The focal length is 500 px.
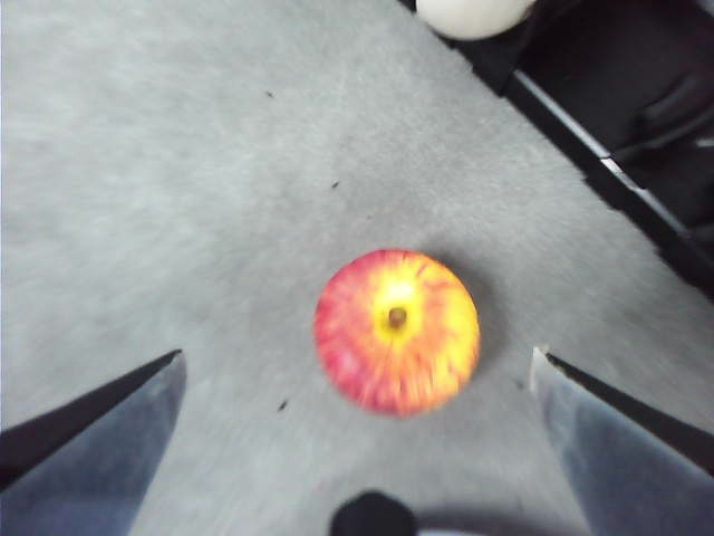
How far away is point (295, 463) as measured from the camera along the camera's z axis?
0.26m

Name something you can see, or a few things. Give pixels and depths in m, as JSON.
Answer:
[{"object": "apple", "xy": [398, 331], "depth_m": 0.201}]

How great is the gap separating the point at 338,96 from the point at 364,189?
0.06 metres

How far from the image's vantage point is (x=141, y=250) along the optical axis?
29.3cm

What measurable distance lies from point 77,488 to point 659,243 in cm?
26.3

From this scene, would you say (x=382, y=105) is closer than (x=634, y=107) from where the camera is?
No

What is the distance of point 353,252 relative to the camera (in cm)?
27.5

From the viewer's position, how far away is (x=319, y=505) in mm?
252

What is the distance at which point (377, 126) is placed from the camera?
29.0 centimetres

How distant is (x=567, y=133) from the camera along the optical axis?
26.2 cm

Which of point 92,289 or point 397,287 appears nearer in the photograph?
point 397,287

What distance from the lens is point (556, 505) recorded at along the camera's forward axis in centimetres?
23.8

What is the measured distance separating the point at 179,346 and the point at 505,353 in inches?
6.90

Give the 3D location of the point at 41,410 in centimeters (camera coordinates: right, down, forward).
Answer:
(-17.9, 8.0, 27.9)

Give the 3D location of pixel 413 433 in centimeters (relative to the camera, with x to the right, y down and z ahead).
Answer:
(2.4, 8.4, 25.4)

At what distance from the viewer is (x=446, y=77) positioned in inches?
11.49

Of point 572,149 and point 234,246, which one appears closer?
point 572,149

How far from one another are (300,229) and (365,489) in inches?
5.52
